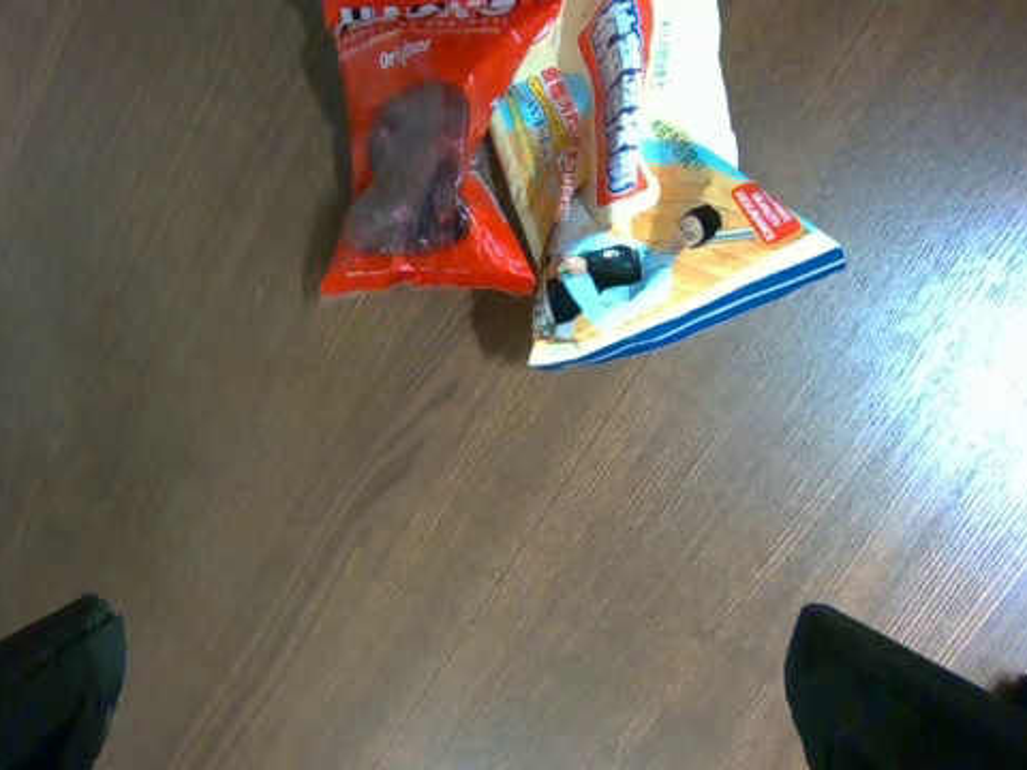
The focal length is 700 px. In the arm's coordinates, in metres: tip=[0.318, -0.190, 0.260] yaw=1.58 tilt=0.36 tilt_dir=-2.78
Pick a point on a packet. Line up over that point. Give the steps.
Packet: pixel (668, 247)
Where the gripper would land: (522, 403)
Error right in the picture: about 0.062 m
Error up in the picture: about 0.073 m
Picture right, in the arm's axes = (cos(yaw), sin(yaw)) = (cos(1.58), sin(1.58)) = (-0.009, 1.000)
Picture up, in the arm's axes = (-sin(yaw), cos(yaw)) = (-1.000, -0.009)
Move = error right * picture right + error up * picture up = 0.062 * (-0.009, 1.000) + 0.073 * (-1.000, -0.009) = (-0.074, 0.061) m
Target = tip + move = (0.318, -0.190) + (-0.074, 0.061) = (0.244, -0.129) m
Distance to move = sqrt((-0.074)^2 + 0.061^2) = 0.096 m
Lined up to begin with (within 0.02 m)? 0.096 >= 0.02, so no
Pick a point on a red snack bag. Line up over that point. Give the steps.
Red snack bag: pixel (431, 54)
Where the gripper would land: (522, 403)
Error right in the picture: about -0.038 m
Error up in the picture: about 0.153 m
Picture right, in the arm's axes = (cos(yaw), sin(yaw)) = (cos(1.58), sin(1.58)) = (-0.009, 1.000)
Picture up, in the arm's axes = (-sin(yaw), cos(yaw)) = (-1.000, -0.009)
Move = error right * picture right + error up * picture up = -0.038 * (-0.009, 1.000) + 0.153 * (-1.000, -0.009) = (-0.153, -0.039) m
Target = tip + move = (0.318, -0.190) + (-0.153, -0.039) = (0.165, -0.229) m
Distance to move = sqrt((-0.153)^2 + (-0.039)^2) = 0.158 m
Lined up to begin with (within 0.02 m)? 0.158 >= 0.02, so no
